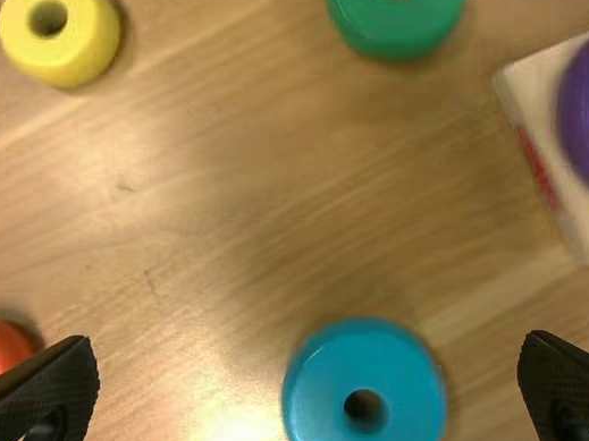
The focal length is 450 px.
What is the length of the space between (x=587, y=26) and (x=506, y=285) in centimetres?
12.0

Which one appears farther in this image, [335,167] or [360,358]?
[335,167]

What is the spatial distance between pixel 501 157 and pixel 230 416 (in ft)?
0.514

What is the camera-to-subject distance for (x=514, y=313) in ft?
0.597

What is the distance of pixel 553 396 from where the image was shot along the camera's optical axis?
71 millimetres

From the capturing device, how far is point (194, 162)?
0.193m

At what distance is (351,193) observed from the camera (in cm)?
18.9

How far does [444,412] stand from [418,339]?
0.029 m

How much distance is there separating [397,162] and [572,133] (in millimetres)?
65

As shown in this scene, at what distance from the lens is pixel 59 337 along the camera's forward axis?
191mm

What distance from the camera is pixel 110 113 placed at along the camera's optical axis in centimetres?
19.7

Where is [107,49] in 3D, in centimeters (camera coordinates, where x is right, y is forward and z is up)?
(-8.0, 18.7, 7.4)

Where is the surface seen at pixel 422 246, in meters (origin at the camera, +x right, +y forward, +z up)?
(0.054, 0.186, -0.011)

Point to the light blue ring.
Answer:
(365, 366)

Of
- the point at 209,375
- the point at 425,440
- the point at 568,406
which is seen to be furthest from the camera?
the point at 209,375

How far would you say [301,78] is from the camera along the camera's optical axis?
193 mm

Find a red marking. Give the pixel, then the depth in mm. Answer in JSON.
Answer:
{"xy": [537, 169], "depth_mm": 177}

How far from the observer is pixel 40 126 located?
198 millimetres

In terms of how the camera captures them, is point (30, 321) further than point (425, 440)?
Yes
